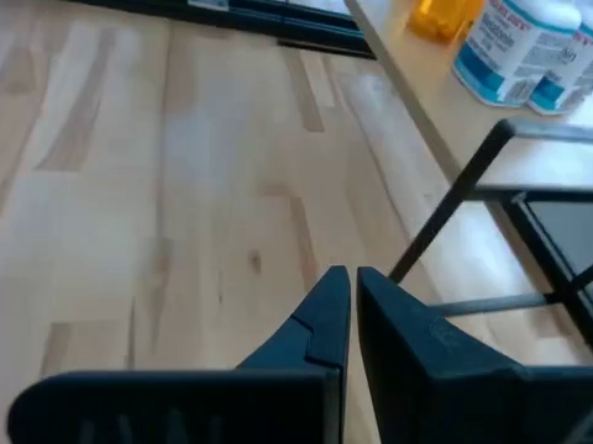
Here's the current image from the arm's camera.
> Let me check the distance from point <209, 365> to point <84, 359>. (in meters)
0.070 m
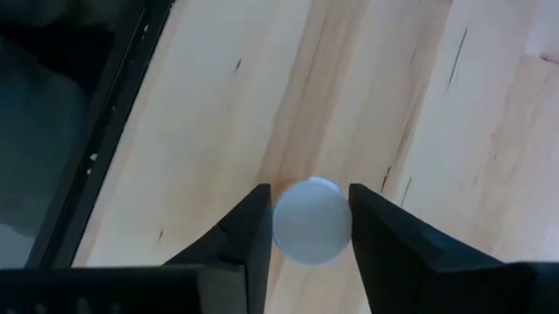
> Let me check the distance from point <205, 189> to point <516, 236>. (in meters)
0.158 m
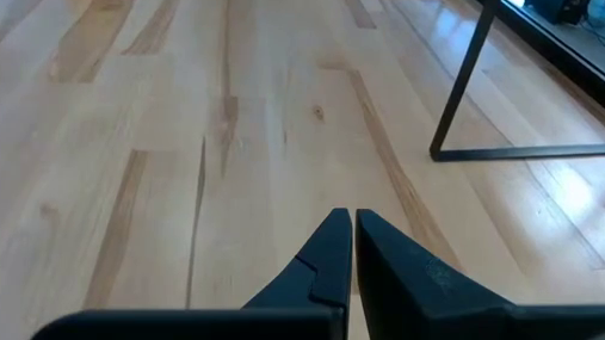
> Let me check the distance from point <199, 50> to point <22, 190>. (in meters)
0.191 m
